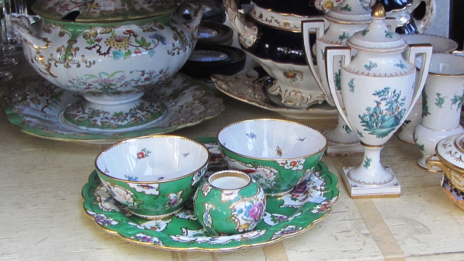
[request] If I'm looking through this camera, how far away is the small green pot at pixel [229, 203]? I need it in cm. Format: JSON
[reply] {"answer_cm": 85.0}
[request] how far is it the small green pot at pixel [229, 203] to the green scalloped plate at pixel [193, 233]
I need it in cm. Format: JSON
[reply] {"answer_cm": 6.0}
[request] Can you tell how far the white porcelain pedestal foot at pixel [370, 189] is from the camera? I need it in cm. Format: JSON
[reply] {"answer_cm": 96.4}
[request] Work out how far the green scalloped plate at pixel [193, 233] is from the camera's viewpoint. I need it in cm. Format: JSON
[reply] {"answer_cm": 88.2}
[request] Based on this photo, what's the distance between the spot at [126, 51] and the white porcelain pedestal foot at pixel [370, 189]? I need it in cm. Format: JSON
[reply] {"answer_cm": 32.6}
